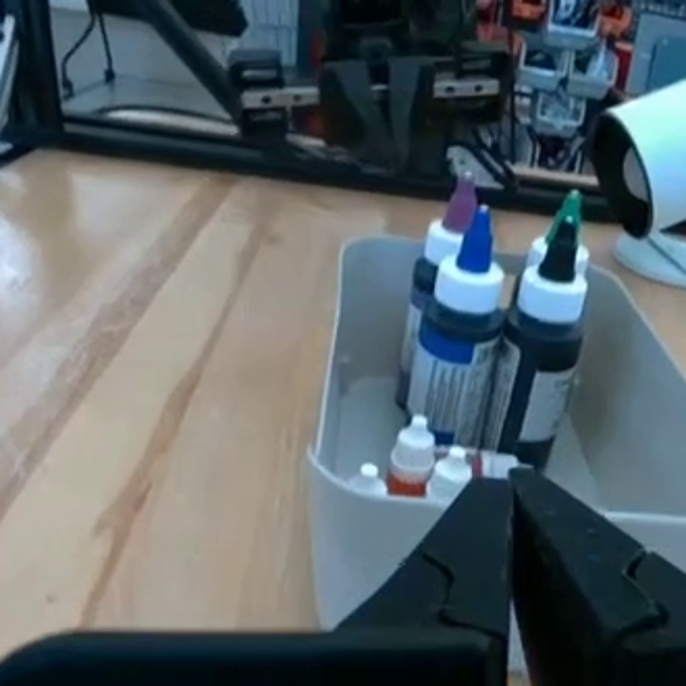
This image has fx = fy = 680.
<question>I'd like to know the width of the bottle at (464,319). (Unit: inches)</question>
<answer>1.2</answer>
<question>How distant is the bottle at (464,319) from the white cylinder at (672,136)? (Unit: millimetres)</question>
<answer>322</answer>
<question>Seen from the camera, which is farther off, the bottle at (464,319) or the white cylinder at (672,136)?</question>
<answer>white cylinder</answer>
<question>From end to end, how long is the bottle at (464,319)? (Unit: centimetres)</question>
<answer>10.2</answer>
